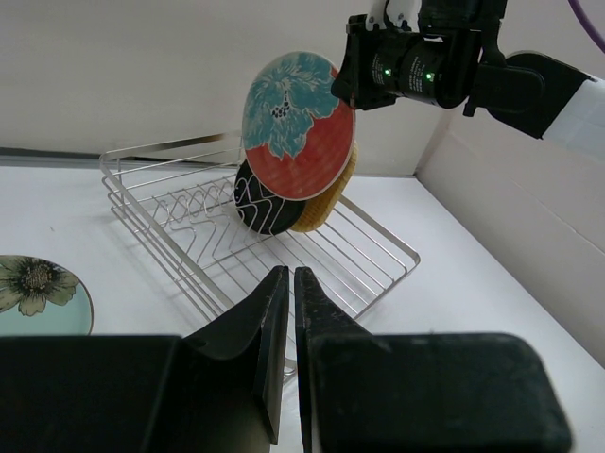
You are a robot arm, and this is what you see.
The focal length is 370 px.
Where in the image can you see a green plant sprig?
not in this picture
is there a small black round plate here
yes
Using depth, how far is the spot at <384, 19> from the spot at <249, 128>?
0.275 m
